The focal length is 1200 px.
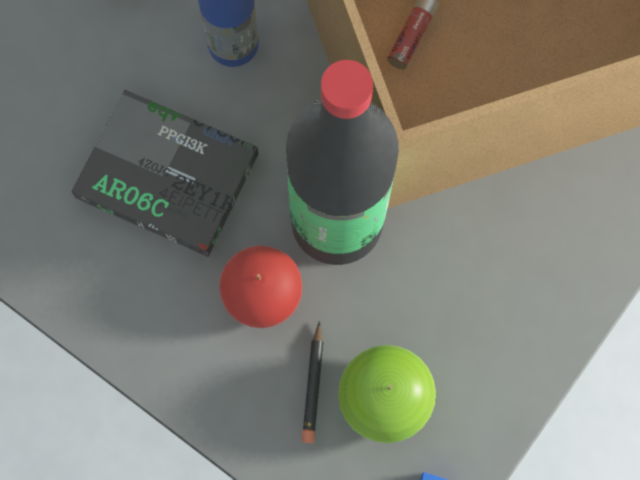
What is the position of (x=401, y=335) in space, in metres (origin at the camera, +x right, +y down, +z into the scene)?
(0.065, 0.077, 0.963)

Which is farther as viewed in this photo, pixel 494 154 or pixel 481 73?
pixel 481 73

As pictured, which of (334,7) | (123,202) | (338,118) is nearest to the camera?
(338,118)

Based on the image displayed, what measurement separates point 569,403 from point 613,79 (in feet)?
2.565

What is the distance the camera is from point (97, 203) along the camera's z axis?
96.9 centimetres

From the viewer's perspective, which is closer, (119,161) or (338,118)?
(338,118)

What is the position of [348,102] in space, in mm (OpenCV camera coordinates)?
(16, -79, 692)

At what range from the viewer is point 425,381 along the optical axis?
89.7cm

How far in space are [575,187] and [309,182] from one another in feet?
0.978

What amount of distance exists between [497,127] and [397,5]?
21.0cm

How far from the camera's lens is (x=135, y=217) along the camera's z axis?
0.965 meters

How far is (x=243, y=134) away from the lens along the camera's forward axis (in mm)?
1004

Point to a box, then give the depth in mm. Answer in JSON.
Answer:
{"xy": [165, 172], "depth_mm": 974}

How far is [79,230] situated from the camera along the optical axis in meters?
0.983

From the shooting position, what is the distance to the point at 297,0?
1.035 metres

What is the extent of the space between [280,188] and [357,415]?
0.688ft

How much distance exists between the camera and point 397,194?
37.67 inches

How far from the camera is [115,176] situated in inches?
38.31
